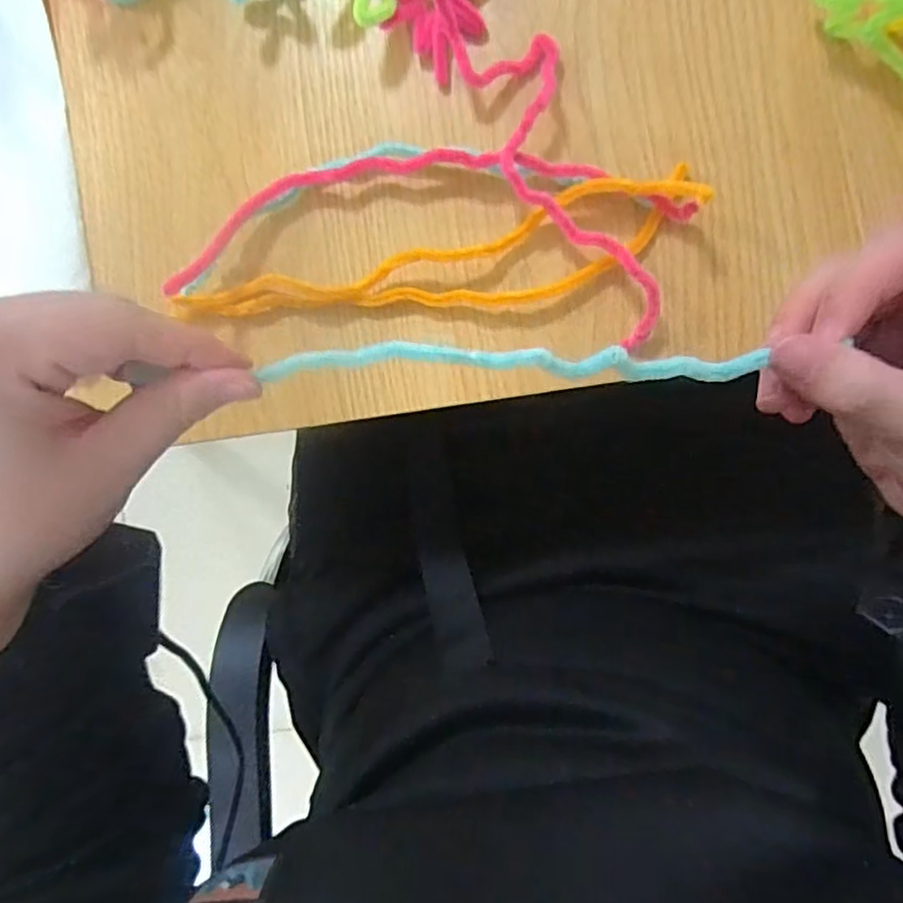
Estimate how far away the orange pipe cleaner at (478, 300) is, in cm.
30.7
